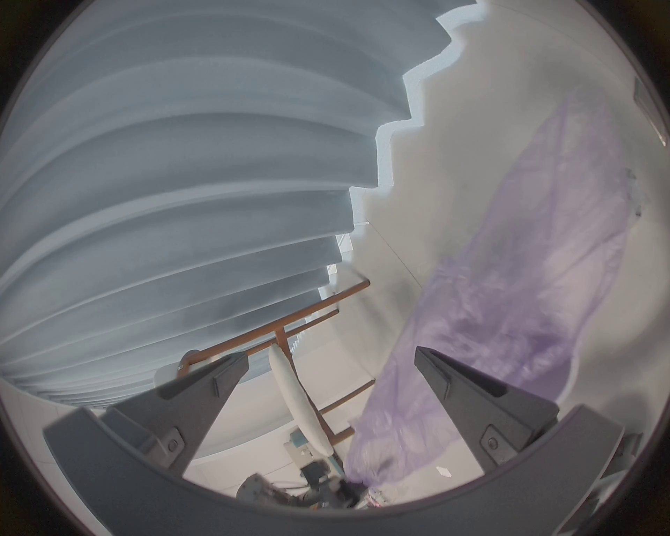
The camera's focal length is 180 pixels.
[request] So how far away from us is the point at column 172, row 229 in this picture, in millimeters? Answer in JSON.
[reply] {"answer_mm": 324}
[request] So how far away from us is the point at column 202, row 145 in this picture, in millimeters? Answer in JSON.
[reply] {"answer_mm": 230}
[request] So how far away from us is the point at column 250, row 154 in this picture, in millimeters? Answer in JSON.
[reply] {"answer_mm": 282}
